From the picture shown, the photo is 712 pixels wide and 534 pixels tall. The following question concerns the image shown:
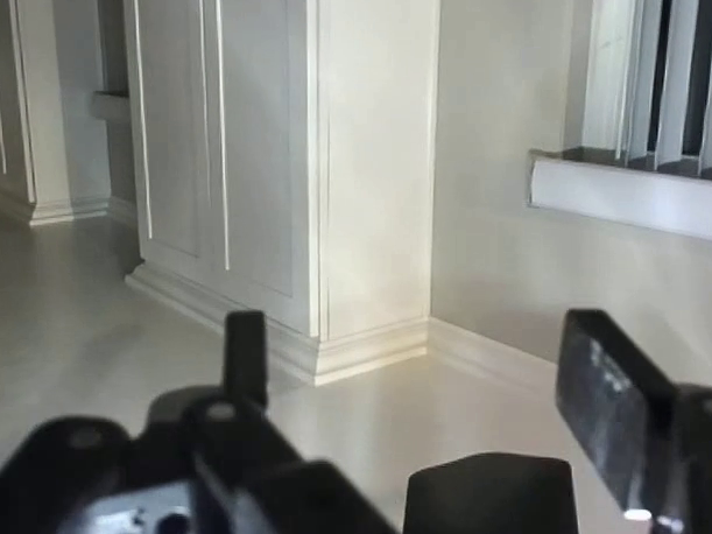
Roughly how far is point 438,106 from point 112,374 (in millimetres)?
905

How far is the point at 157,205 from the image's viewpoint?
2.283 meters

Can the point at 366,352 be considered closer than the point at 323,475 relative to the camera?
No

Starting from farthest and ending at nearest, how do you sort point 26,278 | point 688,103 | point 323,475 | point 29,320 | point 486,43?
point 26,278
point 29,320
point 486,43
point 688,103
point 323,475

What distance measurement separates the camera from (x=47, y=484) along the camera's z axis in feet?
0.335

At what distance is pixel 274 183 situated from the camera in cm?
183.1

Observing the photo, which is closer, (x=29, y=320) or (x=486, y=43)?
(x=486, y=43)

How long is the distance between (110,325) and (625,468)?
2.013 meters

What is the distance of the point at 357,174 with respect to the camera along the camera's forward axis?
5.886 feet

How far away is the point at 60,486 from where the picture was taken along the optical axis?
0.102 meters

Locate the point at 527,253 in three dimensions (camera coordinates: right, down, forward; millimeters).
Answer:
(337, -26, 1755)

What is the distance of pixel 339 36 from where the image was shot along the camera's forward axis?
1712mm

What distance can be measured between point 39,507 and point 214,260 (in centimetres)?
200.0

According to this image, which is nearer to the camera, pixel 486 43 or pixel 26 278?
pixel 486 43

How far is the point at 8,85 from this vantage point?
313.5 cm

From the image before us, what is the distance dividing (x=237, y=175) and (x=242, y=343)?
182.6 cm

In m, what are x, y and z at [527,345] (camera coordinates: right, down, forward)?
(0.345, 0.162, 1.791)

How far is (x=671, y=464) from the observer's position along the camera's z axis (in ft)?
0.423

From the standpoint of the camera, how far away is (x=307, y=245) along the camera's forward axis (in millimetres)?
1771

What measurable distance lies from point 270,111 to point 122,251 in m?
1.129

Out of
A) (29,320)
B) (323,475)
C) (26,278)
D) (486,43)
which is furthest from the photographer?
(26,278)

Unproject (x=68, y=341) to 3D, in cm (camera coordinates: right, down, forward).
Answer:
(-67.9, 17.5, 195.5)

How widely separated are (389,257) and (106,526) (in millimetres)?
1776
